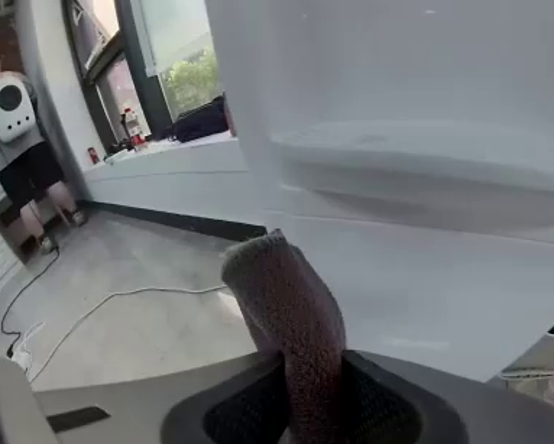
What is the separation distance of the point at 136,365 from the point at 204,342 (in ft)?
0.777

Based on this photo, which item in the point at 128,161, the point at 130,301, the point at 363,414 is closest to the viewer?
the point at 363,414

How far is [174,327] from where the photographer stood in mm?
610

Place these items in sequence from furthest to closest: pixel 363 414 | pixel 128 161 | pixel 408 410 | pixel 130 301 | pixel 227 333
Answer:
pixel 128 161, pixel 130 301, pixel 227 333, pixel 363 414, pixel 408 410

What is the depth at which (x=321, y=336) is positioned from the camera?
0.083 m

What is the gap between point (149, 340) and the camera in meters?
0.590

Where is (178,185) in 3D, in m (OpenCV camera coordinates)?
(-0.399, -0.149, 0.881)

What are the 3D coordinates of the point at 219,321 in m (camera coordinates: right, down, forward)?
(-0.172, 0.279, 0.588)

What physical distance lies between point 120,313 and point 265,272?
0.912 m

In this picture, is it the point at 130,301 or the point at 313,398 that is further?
the point at 130,301

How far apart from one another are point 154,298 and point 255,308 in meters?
0.818

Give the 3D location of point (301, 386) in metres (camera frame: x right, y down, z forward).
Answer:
(0.008, 0.072, 0.080)

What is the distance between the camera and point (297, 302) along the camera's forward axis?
0.286ft

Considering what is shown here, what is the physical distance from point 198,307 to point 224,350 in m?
0.188

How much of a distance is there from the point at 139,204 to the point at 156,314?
0.796m

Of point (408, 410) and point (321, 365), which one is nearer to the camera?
point (408, 410)

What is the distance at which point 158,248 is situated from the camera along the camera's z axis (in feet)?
3.311

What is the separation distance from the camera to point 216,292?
0.681 m

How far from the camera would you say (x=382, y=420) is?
55 mm

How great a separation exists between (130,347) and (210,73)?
115.6 cm

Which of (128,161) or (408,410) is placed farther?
(128,161)

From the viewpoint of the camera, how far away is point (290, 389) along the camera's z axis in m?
0.081

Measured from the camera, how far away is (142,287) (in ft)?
2.646
